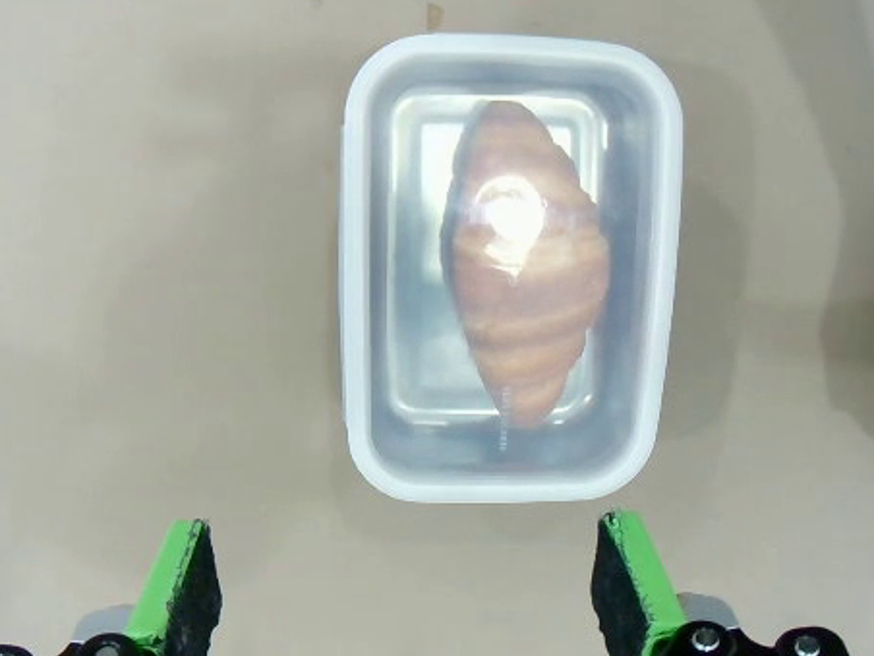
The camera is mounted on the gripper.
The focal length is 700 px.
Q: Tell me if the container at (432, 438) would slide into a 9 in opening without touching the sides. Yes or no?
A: yes
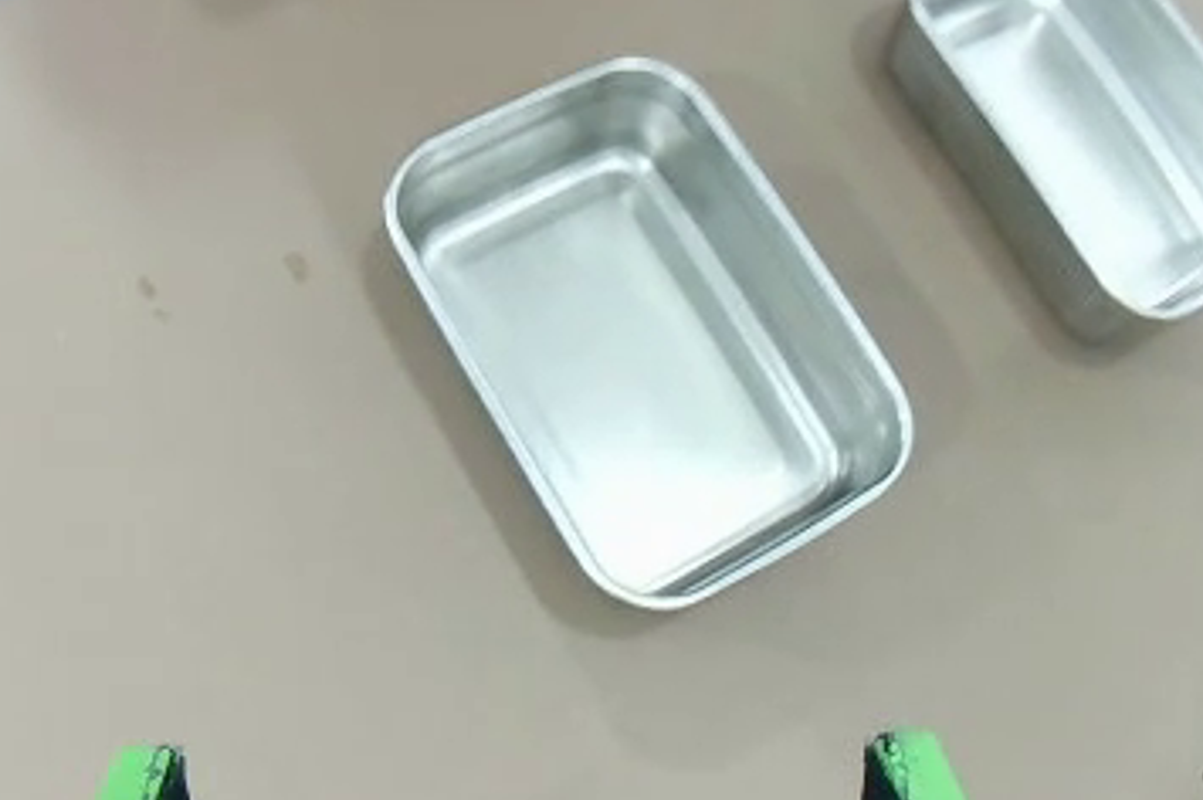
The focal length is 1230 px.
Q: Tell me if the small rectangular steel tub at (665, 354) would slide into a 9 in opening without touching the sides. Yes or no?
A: yes
